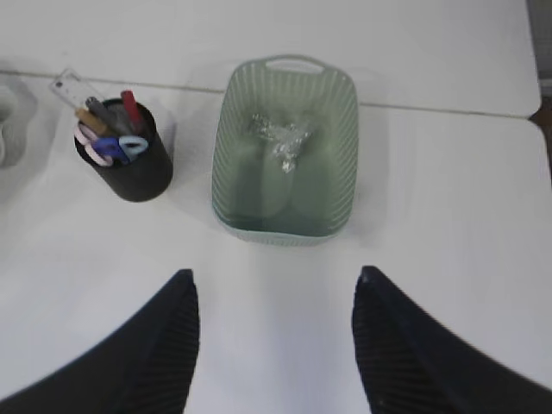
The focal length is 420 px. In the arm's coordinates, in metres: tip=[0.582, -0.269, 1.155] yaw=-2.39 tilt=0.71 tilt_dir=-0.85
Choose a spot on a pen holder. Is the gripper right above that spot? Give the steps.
Pen holder: at (128, 172)
Spot straight below the gripper: (260, 304)
Offset right in the image ≈ -0.136 m
Offset up in the image ≈ 0.133 m
Image right, in the arm's axes = (cos(yaw), sin(yaw)) = (cos(-2.39), sin(-2.39)) = (-0.731, -0.683)
Image up, in the arm's axes = (-sin(yaw), cos(yaw)) = (0.683, -0.731)
Move = offset right × image right + offset up × image up = -0.136 × (-0.731, -0.683) + 0.133 × (0.683, -0.731) = (0.190, -0.004) m
Goal = tip + move = (0.582, -0.269) + (0.190, -0.004) = (0.772, -0.273) m
Distance to move = √(0.190² + (-0.004)²) = 0.190 m
Lined up (within 0.02 m)? 0.190 ≥ 0.02, so no
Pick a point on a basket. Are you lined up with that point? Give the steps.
Basket: at (225, 172)
Spot straight below the gripper: (260, 304)
Offset right in the image ≈ -0.040 m
Offset up in the image ≈ 0.146 m
Image right, in the arm's axes = (cos(yaw), sin(yaw)) = (cos(-2.39), sin(-2.39)) = (-0.731, -0.683)
Image up, in the arm's axes = (-sin(yaw), cos(yaw)) = (0.683, -0.731)
Move = offset right × image right + offset up × image up = -0.040 × (-0.731, -0.683) + 0.146 × (0.683, -0.731) = (0.129, -0.079) m
Goal = tip + move = (0.582, -0.269) + (0.129, -0.079) = (0.711, -0.348) m
Distance to move = √(0.129² + (-0.079)²) = 0.151 m
Lined up (within 0.02 m)? 0.151 ≥ 0.02, so no
